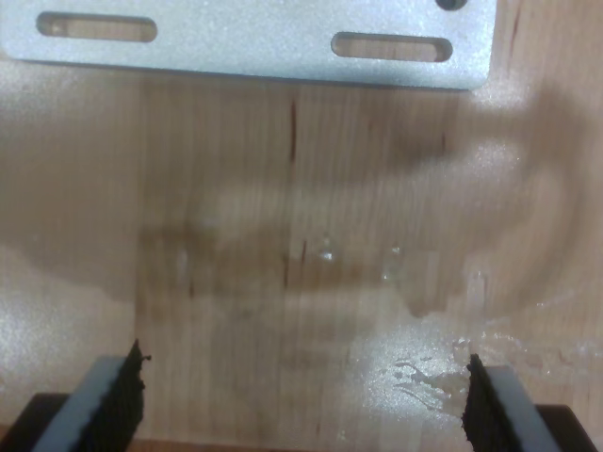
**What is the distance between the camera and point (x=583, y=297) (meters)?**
About 0.172 m.

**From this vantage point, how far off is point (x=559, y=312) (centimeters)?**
About 17.3 cm.

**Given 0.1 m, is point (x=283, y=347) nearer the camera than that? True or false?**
False.

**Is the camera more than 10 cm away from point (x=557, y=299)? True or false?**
True.

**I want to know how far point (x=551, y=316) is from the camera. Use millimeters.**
About 173 mm.

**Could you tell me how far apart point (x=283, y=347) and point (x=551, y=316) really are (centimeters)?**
About 8.1 cm.

